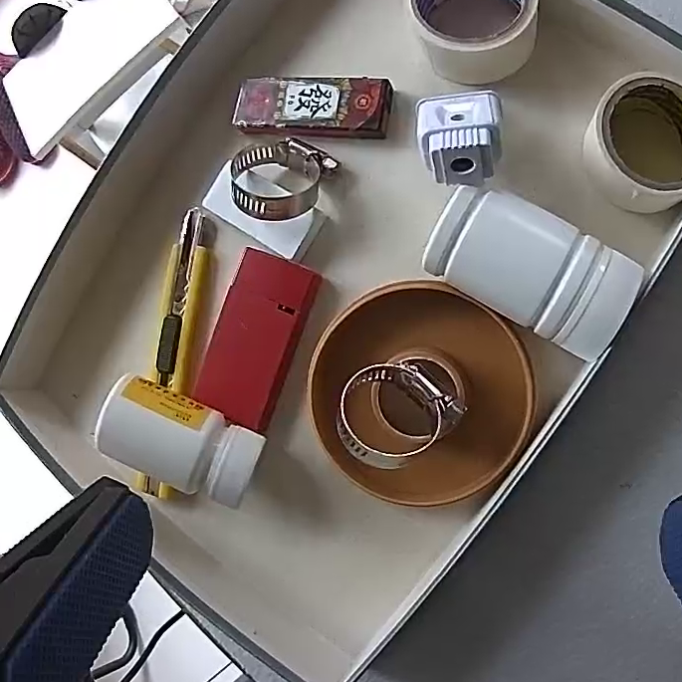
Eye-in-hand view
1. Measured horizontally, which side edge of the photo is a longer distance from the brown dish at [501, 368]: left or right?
left
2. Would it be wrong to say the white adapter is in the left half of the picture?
yes
